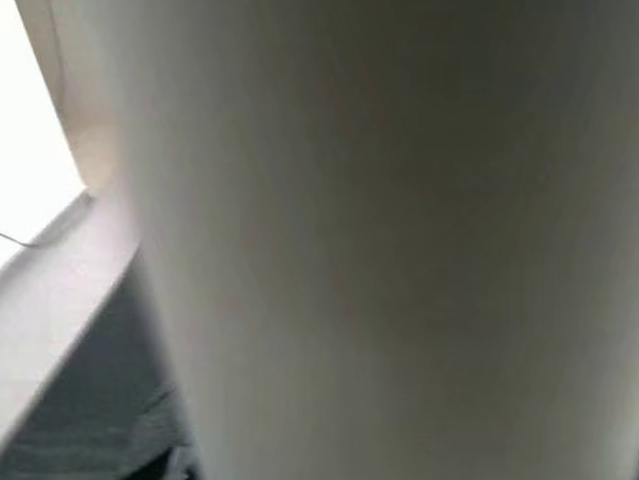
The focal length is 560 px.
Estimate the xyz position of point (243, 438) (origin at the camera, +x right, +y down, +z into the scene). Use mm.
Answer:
(-9, 23, 64)

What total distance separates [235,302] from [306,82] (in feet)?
0.074

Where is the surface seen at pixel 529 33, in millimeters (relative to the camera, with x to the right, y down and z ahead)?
(17, -17, 44)

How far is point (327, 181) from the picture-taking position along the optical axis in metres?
0.048

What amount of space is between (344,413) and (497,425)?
0.015 m

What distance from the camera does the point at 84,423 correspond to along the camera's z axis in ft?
0.990

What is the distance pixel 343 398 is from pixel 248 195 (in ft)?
0.075

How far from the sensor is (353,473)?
63 mm

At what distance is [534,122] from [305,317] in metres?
0.027

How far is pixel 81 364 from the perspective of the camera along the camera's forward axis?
343 mm

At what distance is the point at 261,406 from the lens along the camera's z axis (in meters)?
0.061

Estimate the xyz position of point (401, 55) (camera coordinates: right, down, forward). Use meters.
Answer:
(0.007, -0.015, 0.043)

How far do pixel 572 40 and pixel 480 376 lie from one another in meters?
0.031

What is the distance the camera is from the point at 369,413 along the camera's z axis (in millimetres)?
56

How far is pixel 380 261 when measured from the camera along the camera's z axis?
0.049 m

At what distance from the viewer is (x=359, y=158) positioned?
47 millimetres

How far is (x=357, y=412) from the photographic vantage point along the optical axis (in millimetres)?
57
